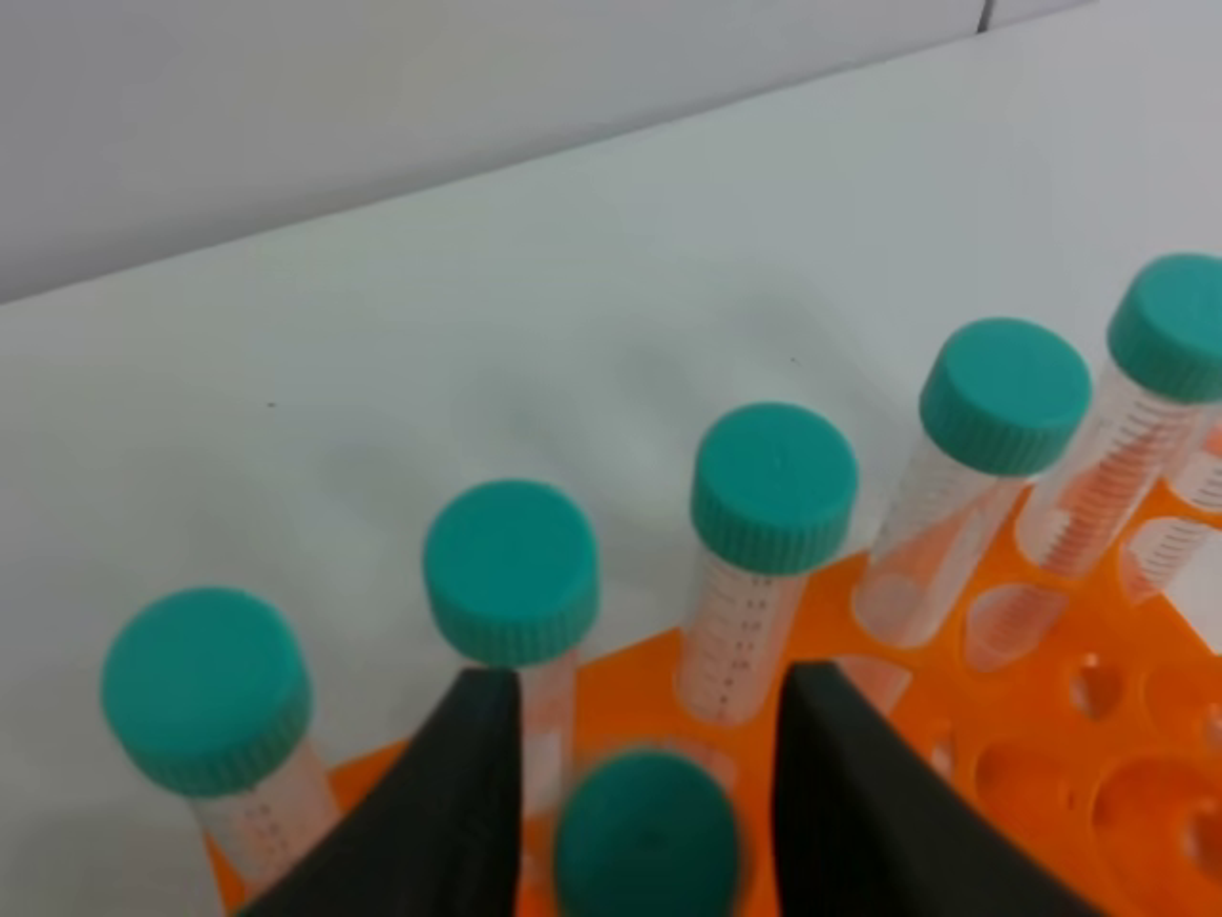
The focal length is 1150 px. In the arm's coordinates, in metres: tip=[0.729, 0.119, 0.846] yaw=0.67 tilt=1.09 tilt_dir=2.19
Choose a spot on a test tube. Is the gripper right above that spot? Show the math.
Test tube: pixel (648, 835)
Spot straight below the gripper: below the picture
Error right in the picture ≈ -0.003 m
Error up in the picture ≈ -0.015 m (measured in the arm's xy plane; from this camera angle, the point appears above the landing spot)
Picture right, in the arm's axes = (cos(yaw), sin(yaw)) = (cos(0.67), sin(0.67)) = (0.784, 0.621)
Picture up, in the arm's axes = (-sin(yaw), cos(yaw)) = (-0.621, 0.784)
Move = error right · picture right + error up · picture up = -0.003 · (0.784, 0.621) + (-0.015) · (-0.621, 0.784) = (0.007, -0.014) m
Target = tip + move = (0.729, 0.119) + (0.007, -0.014) = (0.736, 0.105) m
Distance to move = √(0.007² + (-0.014)²) = 0.016 m
Lined up (within 0.02 m)? 0.016 < 0.02, so yes
